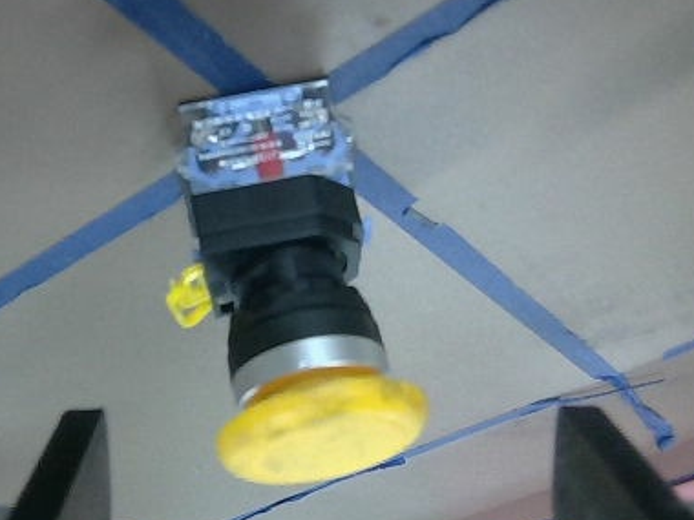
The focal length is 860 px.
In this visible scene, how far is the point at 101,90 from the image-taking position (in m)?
0.168

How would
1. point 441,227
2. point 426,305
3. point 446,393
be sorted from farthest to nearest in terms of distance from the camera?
point 446,393, point 426,305, point 441,227

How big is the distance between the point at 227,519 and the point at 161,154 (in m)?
0.302

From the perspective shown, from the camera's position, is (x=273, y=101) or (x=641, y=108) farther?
(x=641, y=108)

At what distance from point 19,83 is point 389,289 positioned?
13.9 cm

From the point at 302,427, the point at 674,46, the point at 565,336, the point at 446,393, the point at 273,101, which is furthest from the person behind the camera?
the point at 446,393

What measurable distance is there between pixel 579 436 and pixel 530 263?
128 millimetres

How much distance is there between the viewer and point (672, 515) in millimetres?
118

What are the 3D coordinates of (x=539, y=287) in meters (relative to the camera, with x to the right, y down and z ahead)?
(0.063, 0.009, 0.289)

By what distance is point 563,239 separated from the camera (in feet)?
0.869

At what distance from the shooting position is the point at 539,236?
25.9cm

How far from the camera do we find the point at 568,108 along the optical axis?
0.684 feet

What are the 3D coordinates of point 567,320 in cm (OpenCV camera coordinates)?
(7.8, 2.1, 31.7)

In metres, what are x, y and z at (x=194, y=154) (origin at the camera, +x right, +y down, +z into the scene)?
(-0.030, -0.021, 0.168)

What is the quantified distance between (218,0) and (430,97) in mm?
58

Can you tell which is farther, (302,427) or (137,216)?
(137,216)

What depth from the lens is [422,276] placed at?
0.871ft

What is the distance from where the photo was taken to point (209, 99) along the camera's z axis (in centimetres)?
17.7

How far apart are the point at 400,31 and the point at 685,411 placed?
0.337m

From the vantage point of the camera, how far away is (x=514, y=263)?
271 millimetres

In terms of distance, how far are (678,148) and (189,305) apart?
0.452ft

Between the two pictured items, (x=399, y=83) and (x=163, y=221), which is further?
(x=163, y=221)

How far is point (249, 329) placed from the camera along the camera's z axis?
0.151 m
